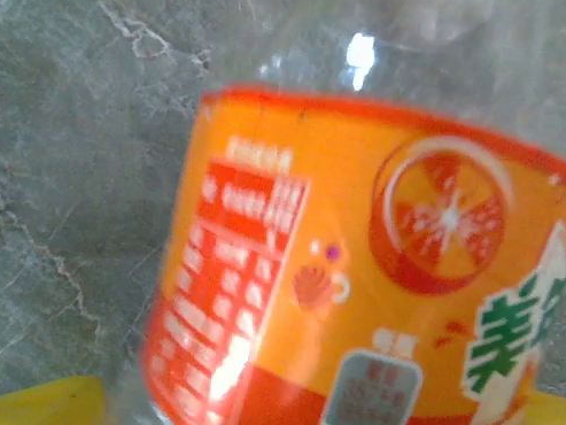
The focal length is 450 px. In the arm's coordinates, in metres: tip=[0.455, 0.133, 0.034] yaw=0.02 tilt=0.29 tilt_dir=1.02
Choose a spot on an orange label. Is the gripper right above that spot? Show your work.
Orange label: at (371, 255)
Spot straight below the gripper: (267, 361)
Error right in the picture ≈ 0.004 m
Error up in the picture ≈ 0.041 m
Picture right, in the arm's axes = (cos(yaw), sin(yaw)) = (cos(0.02), sin(0.02)) = (1.000, 0.020)
Picture up, in the arm's axes = (-sin(yaw), cos(yaw)) = (-0.020, 1.000)
Move = error right · picture right + error up · picture up = 0.004 · (1.000, 0.020) + 0.041 · (-0.020, 1.000) = (0.003, 0.041) m
Target = tip + move = (0.455, 0.133) + (0.003, 0.041) = (0.458, 0.174) m
Length of the move = √(0.003² + 0.041²) = 0.041 m
Lined up (within 0.02 m)? 0.041 ≥ 0.02, so no
